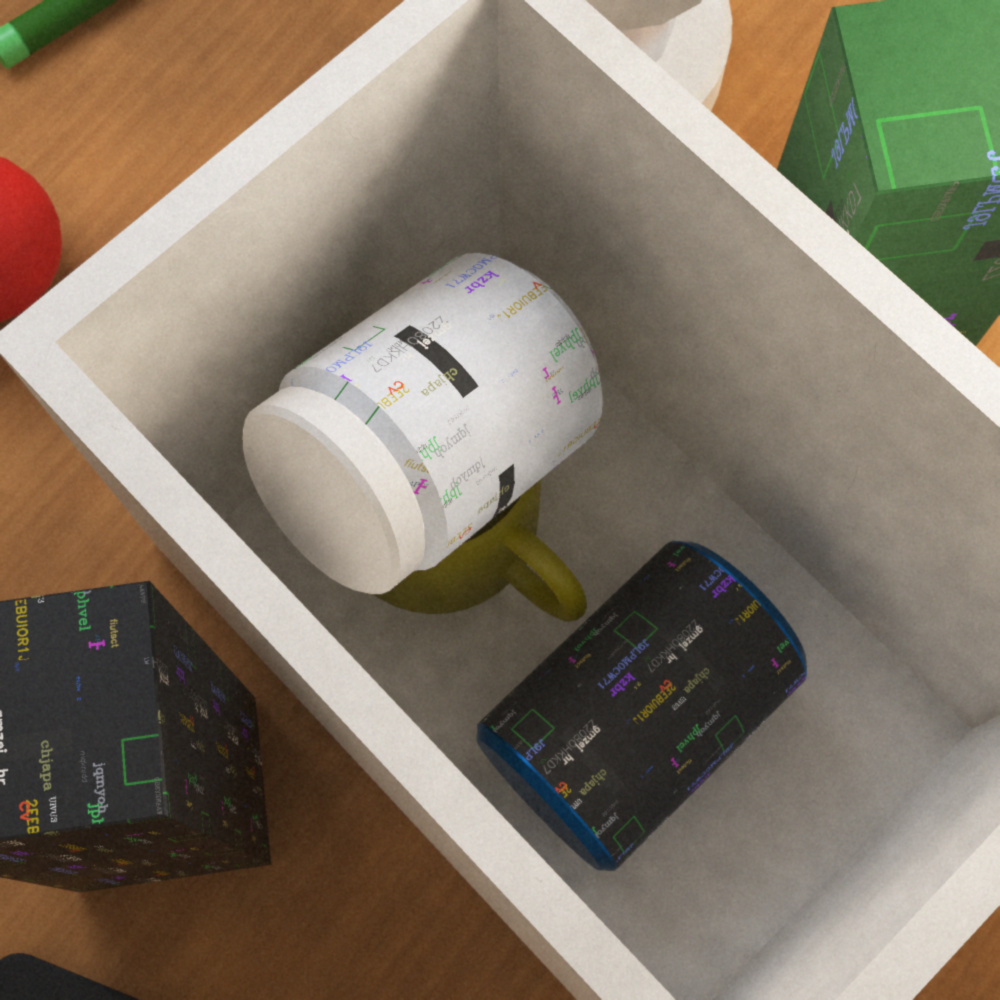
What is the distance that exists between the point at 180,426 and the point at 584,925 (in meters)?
0.244

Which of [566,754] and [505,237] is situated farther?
[505,237]

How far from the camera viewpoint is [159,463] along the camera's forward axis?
43.5 cm

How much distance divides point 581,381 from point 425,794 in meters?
0.164

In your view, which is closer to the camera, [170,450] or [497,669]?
[170,450]

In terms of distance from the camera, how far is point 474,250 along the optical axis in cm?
64.0

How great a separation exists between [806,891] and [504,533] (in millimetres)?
188

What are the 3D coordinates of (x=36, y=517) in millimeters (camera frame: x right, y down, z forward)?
(-194, 7, 660)

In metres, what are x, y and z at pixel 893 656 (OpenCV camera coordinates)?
(0.160, 0.064, 0.638)

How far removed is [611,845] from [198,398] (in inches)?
8.45

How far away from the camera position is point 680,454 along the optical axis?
26.13 inches

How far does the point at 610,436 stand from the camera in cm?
66.6

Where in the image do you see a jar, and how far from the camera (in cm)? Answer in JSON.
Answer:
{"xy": [424, 421], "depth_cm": 47.9}

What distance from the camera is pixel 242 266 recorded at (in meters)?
0.497

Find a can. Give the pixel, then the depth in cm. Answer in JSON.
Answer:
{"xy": [644, 702], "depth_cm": 55.9}

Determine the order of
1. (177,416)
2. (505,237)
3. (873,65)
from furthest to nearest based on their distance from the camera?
(505,237)
(177,416)
(873,65)

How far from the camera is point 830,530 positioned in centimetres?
59.5

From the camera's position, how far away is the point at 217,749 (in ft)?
1.723

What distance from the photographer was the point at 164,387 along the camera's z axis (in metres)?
0.520
